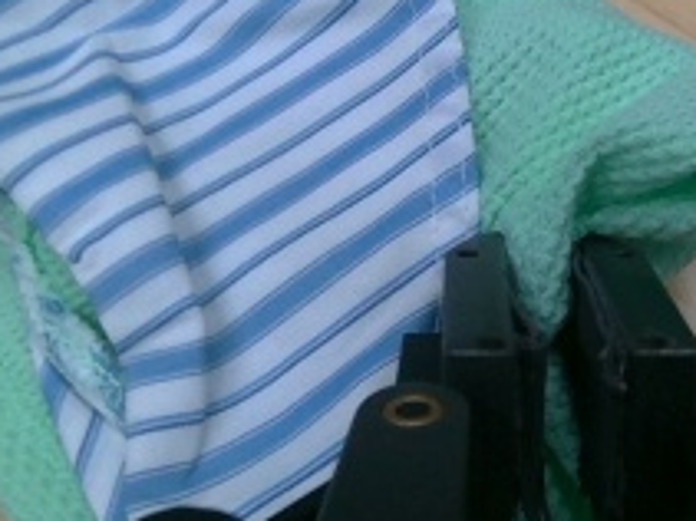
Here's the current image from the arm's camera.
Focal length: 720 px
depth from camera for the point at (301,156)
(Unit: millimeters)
I'd say 122 mm.
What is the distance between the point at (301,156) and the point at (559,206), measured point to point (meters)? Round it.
My estimate is 0.05 m.
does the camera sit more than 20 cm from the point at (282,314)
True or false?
false
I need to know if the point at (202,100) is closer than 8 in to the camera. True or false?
true
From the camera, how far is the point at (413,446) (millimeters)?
I'd say 63 mm.
